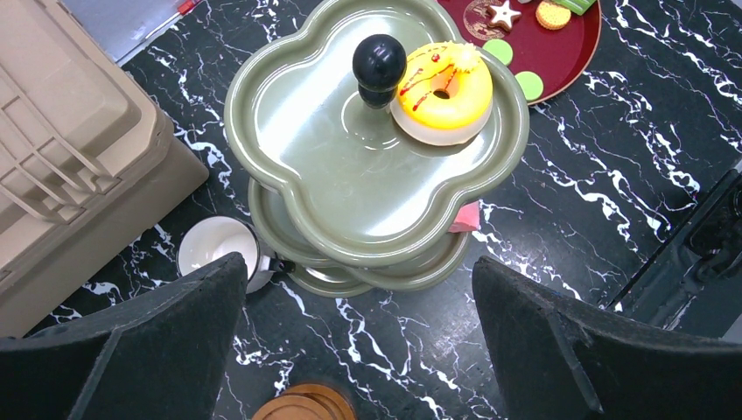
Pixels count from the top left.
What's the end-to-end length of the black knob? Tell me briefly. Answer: It's 4.2 centimeters long.
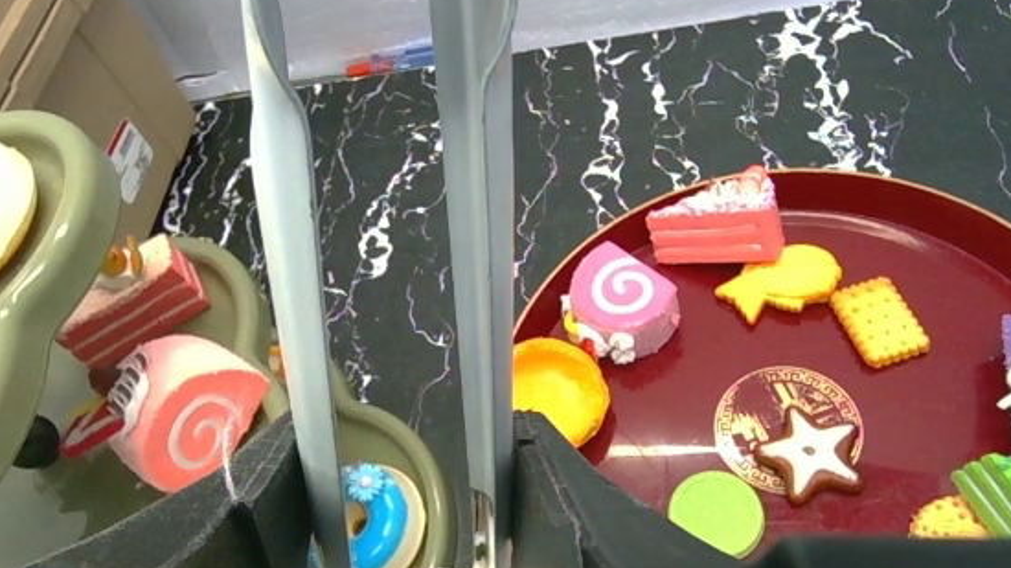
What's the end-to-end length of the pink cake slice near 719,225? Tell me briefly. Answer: It's 7.1 centimeters long.
